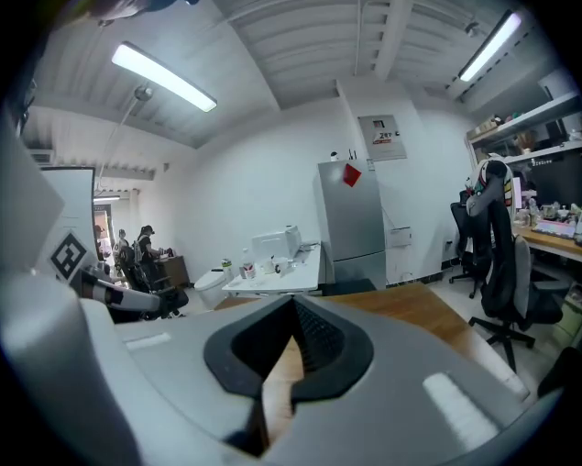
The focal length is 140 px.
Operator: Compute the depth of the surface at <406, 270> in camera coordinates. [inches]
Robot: 54.9 inches
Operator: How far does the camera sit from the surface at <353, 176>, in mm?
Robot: 1076 millimetres
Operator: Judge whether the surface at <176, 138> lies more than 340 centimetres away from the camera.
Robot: no
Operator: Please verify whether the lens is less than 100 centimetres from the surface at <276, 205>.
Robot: no
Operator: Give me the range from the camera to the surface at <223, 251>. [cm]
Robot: 217.2 centimetres
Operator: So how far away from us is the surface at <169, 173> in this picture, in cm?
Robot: 230.1 centimetres
